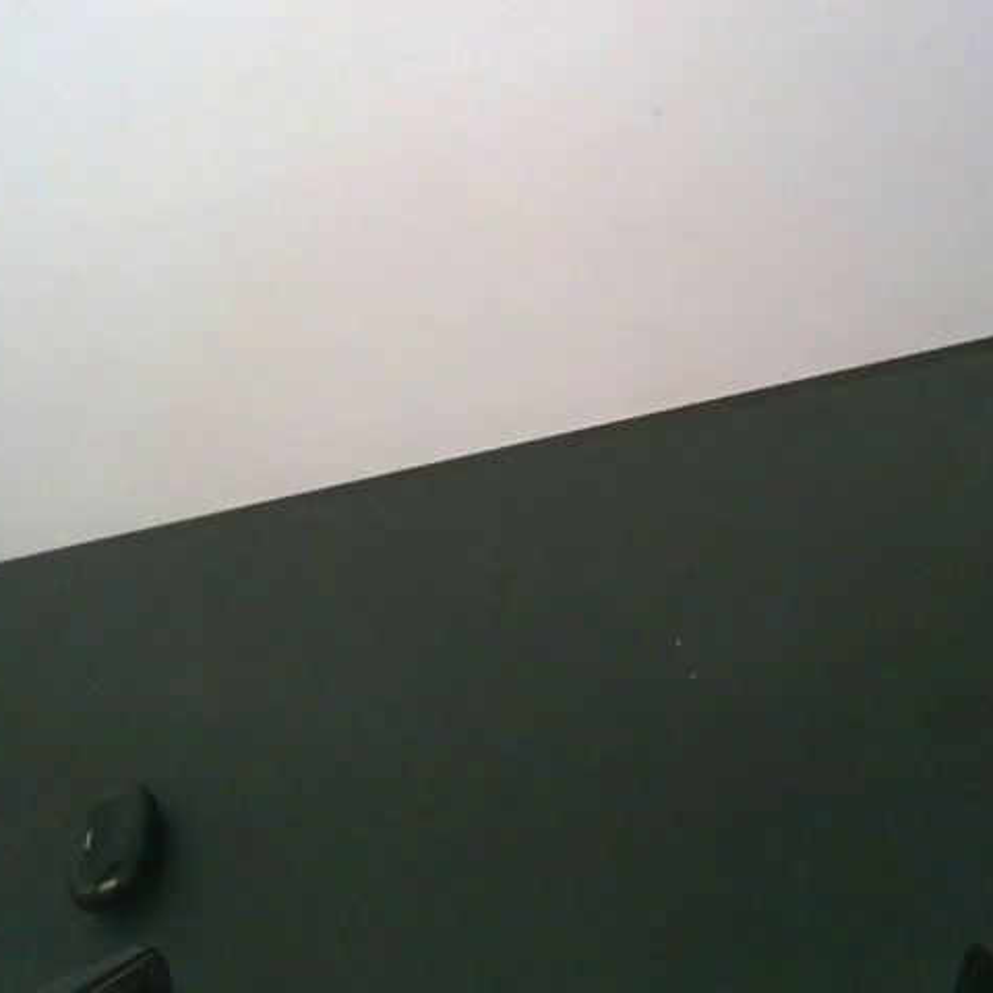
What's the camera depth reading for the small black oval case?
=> 439 millimetres
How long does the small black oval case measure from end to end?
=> 61 millimetres
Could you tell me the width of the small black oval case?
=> 40 millimetres
